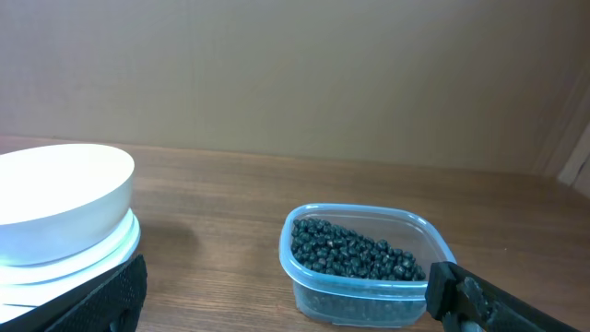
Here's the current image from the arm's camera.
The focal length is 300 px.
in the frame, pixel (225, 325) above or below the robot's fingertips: Below
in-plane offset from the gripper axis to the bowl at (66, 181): Left by 28.3 cm / down by 10.1 cm
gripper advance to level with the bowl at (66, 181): 25.5 cm
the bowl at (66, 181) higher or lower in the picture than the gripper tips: Higher
